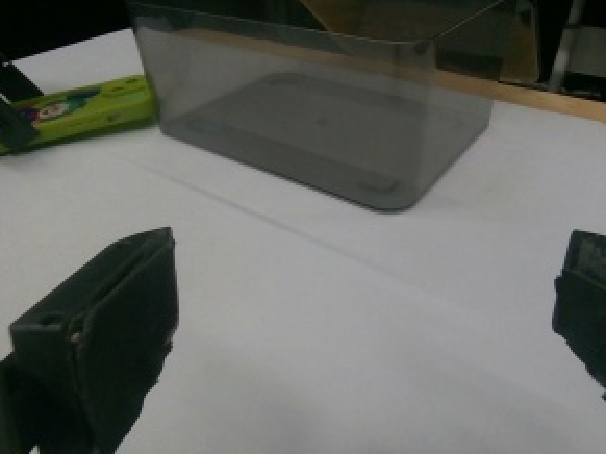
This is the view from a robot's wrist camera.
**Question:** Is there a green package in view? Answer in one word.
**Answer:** Yes

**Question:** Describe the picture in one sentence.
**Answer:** Two dark gripper fingers are in the foreground over a white surface, with a see-through grey bin and a bright green package behind them.

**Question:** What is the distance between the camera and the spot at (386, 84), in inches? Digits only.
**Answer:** 8.6

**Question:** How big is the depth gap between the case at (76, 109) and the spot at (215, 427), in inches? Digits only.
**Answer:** 8.0

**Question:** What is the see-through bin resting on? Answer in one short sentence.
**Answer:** The see-through bin is resting on a white surface.

